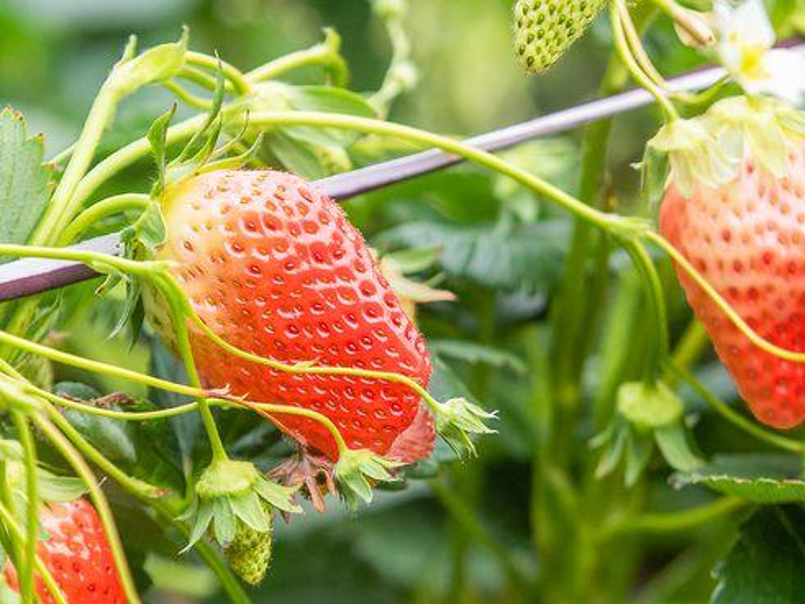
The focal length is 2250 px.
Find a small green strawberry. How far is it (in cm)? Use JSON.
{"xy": [251, 550], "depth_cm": 32.0}
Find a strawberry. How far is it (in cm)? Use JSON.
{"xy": [292, 306], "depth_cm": 32.4}
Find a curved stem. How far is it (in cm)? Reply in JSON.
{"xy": [761, 340], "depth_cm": 33.8}
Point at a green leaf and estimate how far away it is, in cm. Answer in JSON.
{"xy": [781, 481], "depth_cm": 35.1}
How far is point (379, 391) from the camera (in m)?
0.329
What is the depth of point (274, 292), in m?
0.324
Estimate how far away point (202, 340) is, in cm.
32.6
